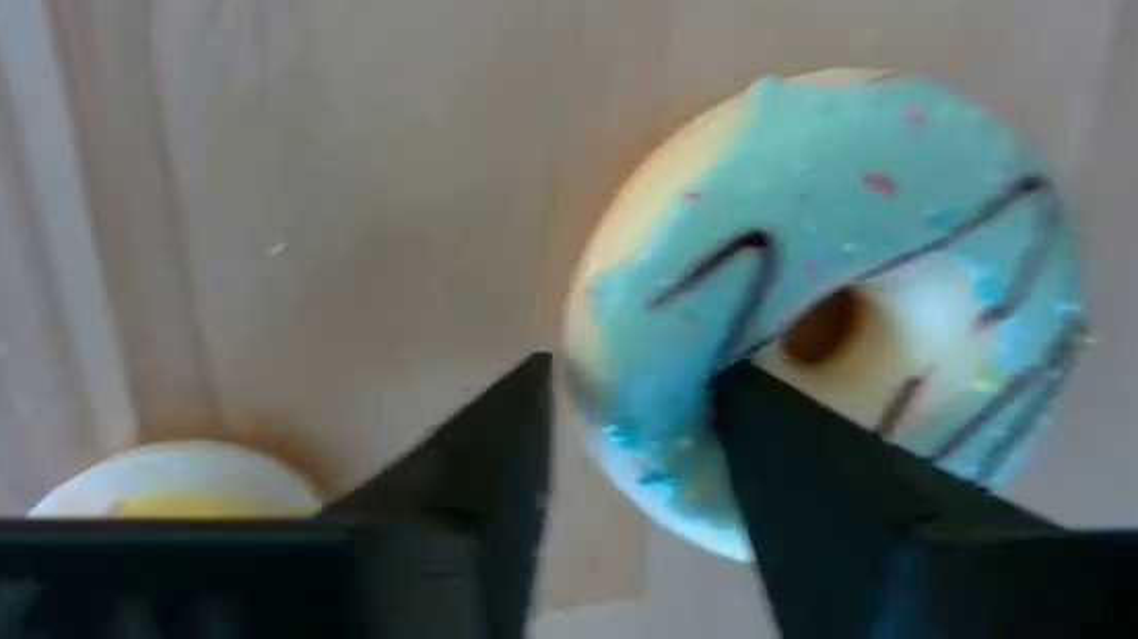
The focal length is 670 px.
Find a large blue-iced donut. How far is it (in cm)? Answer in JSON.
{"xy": [864, 268], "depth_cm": 9.7}
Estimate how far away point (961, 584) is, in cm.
5.1
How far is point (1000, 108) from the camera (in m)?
0.14
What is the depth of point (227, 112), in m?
0.11
